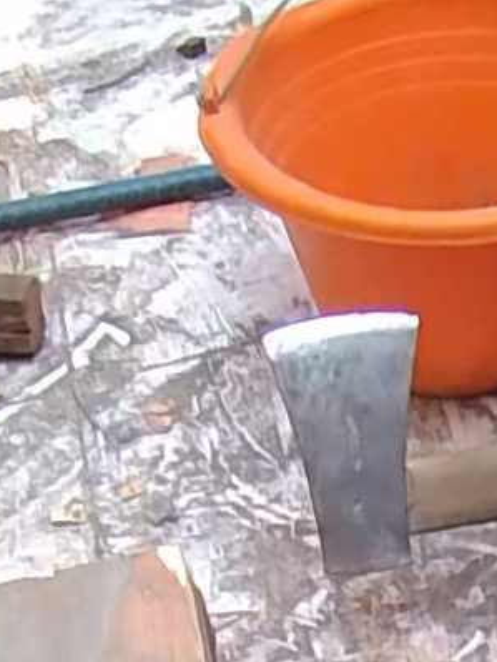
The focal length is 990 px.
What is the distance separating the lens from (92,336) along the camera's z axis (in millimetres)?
662

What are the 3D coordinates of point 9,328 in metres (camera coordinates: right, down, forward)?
(-0.149, -0.001, 0.633)

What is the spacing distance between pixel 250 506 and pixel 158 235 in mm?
263

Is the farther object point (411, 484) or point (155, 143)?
point (155, 143)

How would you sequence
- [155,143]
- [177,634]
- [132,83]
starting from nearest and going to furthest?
[177,634], [155,143], [132,83]

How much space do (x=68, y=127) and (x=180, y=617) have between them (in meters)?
0.60

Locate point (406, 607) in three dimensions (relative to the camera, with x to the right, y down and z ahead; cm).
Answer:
(7.8, 13.7, 47.8)

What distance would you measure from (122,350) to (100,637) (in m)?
0.31

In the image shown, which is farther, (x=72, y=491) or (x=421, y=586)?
(x=72, y=491)

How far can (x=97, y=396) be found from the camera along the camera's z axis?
0.62 m

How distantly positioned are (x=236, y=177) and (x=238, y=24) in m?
0.52

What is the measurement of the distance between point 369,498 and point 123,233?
38.6 cm

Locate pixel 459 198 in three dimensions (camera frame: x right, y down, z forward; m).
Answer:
(0.131, -0.081, 0.624)

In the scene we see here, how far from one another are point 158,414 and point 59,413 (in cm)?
6.4

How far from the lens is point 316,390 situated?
0.43 m

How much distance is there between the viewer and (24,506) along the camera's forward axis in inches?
22.02

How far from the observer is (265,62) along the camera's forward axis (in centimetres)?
58.4

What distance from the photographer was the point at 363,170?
61.9 centimetres

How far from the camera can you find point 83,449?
1.932 feet

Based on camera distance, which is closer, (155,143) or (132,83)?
(155,143)

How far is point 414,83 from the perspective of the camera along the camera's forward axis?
0.62 meters

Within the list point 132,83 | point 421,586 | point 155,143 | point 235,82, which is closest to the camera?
point 421,586

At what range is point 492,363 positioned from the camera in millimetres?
547
